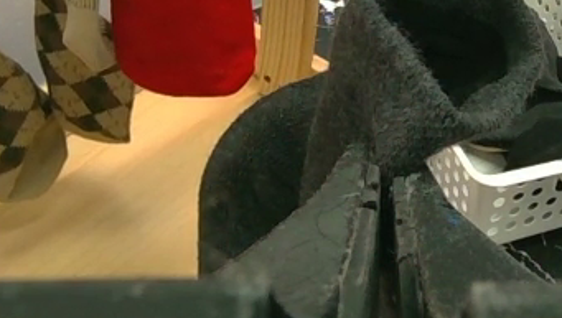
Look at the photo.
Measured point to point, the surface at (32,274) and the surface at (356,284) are 48.1 cm apart.
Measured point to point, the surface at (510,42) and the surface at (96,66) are 32.0 cm apart.
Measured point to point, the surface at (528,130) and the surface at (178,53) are 25.0 cm apart.
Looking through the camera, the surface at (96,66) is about 42.9 cm away.
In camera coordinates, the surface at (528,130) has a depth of 49.2 cm.
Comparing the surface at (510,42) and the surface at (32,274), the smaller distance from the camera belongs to the surface at (510,42).
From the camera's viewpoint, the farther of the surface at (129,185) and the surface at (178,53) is the surface at (129,185).
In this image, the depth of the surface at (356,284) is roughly 8.3 cm.
